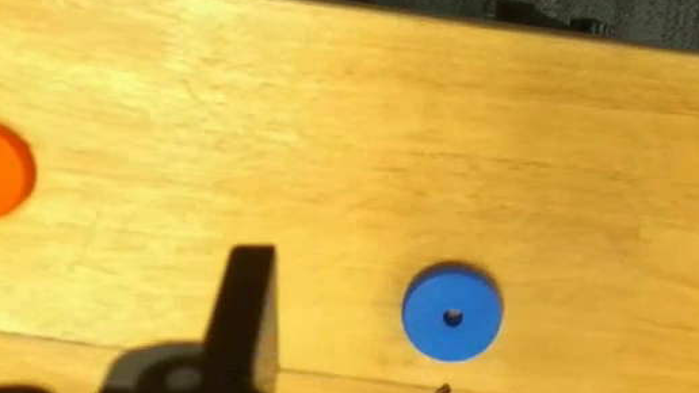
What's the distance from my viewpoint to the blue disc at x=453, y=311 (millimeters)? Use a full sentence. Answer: The photo places the blue disc at x=453, y=311 at a depth of 377 millimetres.
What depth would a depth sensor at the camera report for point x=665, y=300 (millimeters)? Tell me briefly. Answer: Point x=665, y=300 lies at roughly 384 millimetres from the camera.
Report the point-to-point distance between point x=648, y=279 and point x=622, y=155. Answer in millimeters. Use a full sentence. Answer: In the real scene, point x=648, y=279 and point x=622, y=155 are separated by 51 millimetres, point to point.
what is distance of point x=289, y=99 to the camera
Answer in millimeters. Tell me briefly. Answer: Looking through the camera, point x=289, y=99 is about 362 millimetres away.
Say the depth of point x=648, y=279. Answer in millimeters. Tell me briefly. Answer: From the lens, point x=648, y=279 is about 382 millimetres away.
